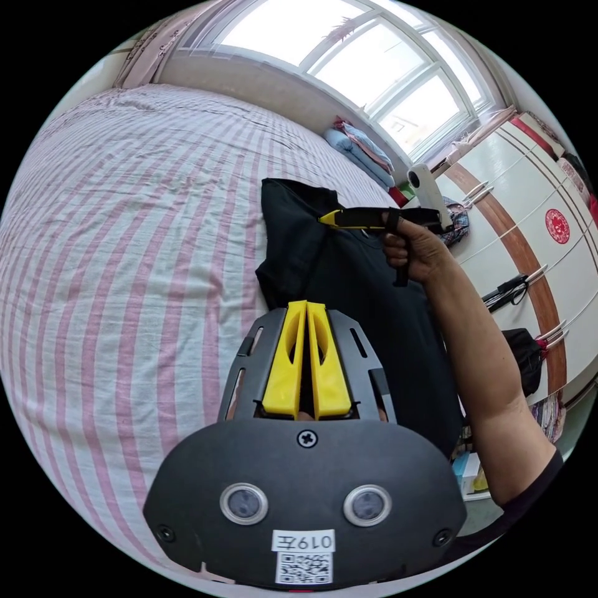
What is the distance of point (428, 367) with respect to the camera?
0.383 metres

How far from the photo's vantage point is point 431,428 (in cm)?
29.1

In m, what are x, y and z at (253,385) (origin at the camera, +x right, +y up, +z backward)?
(-0.021, -0.035, -0.069)

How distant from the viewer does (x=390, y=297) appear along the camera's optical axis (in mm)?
401

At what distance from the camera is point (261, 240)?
10.44 inches

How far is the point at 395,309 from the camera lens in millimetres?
390

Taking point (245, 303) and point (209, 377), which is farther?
point (245, 303)

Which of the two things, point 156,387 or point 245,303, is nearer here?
point 156,387

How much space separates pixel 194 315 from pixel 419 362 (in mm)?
475

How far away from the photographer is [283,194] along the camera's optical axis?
33.3 cm

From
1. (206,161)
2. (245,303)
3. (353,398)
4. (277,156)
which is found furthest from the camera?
(277,156)

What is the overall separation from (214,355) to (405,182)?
127.56 inches

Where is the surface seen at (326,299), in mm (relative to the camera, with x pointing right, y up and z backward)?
(40, 6, -280)

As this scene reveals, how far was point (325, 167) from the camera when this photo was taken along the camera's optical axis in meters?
0.656

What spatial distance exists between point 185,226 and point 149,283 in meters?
0.102

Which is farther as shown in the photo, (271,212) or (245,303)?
(271,212)

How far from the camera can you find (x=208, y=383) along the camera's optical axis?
145mm

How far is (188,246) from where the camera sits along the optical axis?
0.191m

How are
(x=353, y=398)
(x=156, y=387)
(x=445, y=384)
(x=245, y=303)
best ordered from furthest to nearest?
(x=445, y=384) > (x=245, y=303) > (x=156, y=387) > (x=353, y=398)

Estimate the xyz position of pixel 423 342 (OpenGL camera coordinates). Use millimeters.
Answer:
(345, -110, -420)

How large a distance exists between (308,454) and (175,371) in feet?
0.498

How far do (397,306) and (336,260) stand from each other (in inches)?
8.22

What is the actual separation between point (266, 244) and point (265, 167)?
31.5 cm
